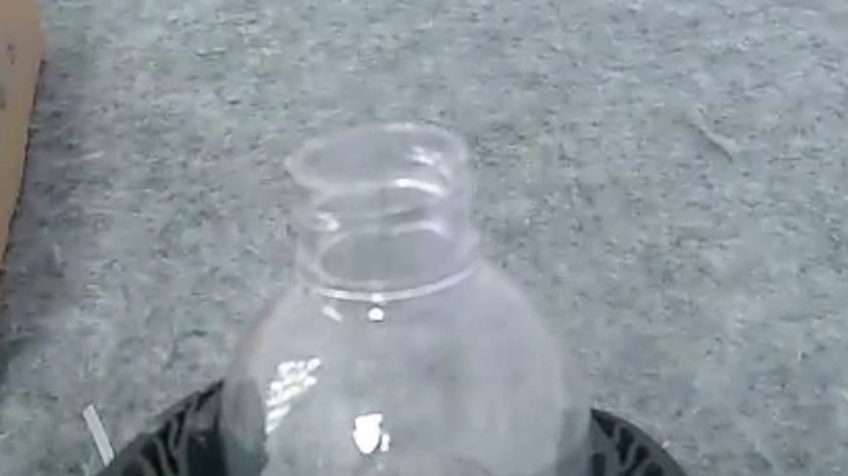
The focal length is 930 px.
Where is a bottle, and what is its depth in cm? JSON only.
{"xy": [404, 433], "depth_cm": 11.1}
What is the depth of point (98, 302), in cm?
28.9
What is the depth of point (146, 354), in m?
0.277
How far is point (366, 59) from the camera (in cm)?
37.1
